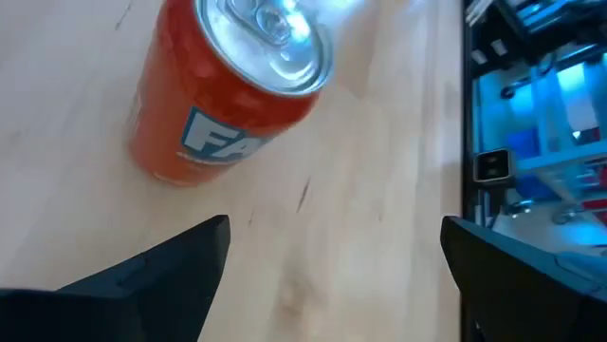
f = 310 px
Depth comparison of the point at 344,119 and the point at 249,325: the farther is the point at 344,119.
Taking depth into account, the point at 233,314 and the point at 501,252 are 16.6 centimeters apart.
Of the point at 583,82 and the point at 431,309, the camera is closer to the point at 431,309.
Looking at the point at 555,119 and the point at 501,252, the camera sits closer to the point at 501,252.
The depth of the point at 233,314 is 19.4 centimeters.
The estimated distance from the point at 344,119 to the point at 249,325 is 19.4 centimeters.
